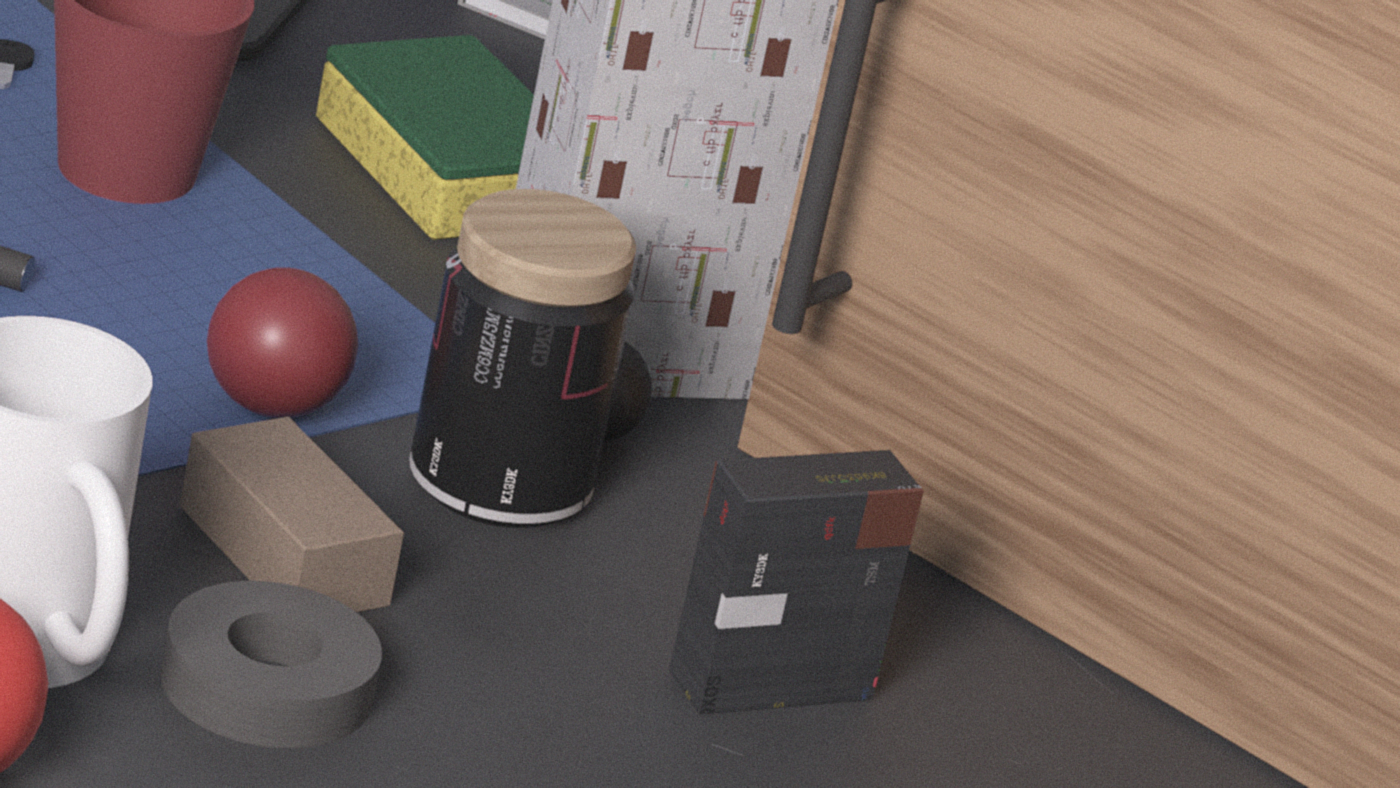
So how far away from us is the spot at pixel (6, 78) in this picture? A rough figure will do.
7 ft.
Given 10 ft, is the jar located at (524, 358) nearer the camera than that? Return a boolean.
True
How far is the sponge located at (428, 122) from where the picture was taken? A rough figure will do.
6 ft.
I want to know how far the spot at pixel (1341, 237) is from the camera. A rough figure will do.
5 ft.
